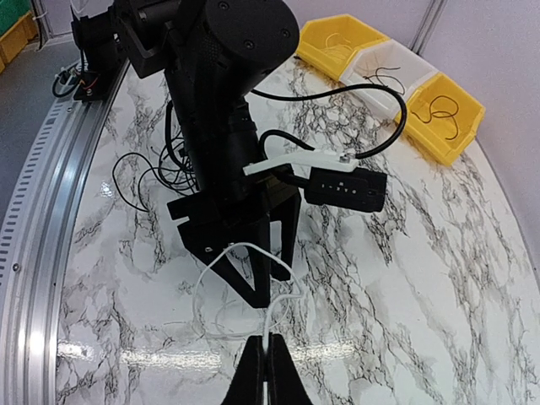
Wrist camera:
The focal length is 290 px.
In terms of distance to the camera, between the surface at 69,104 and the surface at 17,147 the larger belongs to the surface at 69,104.
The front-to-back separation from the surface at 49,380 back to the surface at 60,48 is 12.1 inches.
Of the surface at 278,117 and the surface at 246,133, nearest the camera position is the surface at 246,133.
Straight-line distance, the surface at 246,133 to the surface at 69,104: 16.0 inches.
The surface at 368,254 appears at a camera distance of 13.1 inches.
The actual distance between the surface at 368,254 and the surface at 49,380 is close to 15.6 inches.
